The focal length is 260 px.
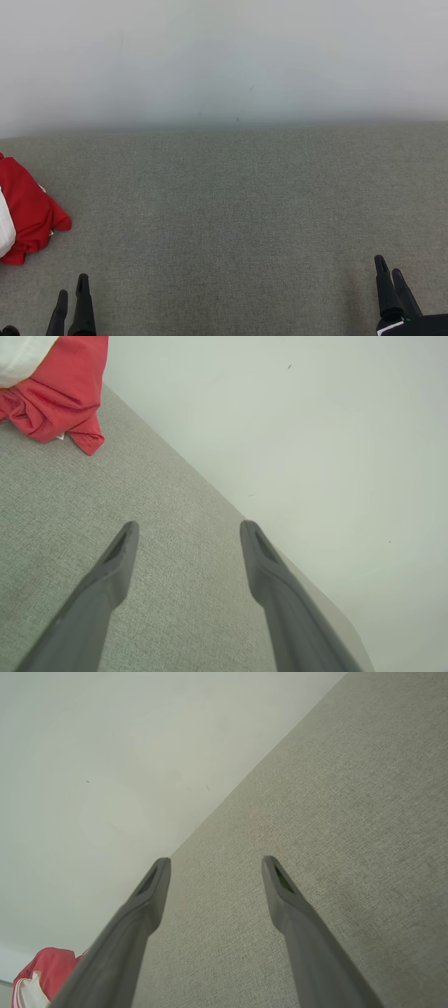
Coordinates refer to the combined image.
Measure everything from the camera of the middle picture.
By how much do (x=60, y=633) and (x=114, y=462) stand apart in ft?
0.790

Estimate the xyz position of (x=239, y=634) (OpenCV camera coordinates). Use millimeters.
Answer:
(18, 140, 268)

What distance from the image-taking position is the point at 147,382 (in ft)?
1.806

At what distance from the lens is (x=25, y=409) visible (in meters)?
0.185

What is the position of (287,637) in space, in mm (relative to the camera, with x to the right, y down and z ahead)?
(17, 35, 66)

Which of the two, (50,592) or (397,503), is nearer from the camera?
(50,592)

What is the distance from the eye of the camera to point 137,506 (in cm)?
25.5

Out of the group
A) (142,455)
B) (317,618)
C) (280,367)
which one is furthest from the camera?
(280,367)

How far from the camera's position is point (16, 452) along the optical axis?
18.2cm

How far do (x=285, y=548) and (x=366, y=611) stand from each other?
1.391ft

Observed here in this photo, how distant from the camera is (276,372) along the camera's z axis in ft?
1.841

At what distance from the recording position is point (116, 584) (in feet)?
0.258

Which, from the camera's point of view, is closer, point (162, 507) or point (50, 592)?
point (50, 592)

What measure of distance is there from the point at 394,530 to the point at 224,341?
669 mm

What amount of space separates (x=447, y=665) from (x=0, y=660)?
1584mm

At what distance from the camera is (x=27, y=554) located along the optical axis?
148 millimetres

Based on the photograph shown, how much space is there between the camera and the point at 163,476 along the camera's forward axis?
338 millimetres

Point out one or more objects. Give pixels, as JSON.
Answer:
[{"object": "small white scrap", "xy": [60, 436]}]
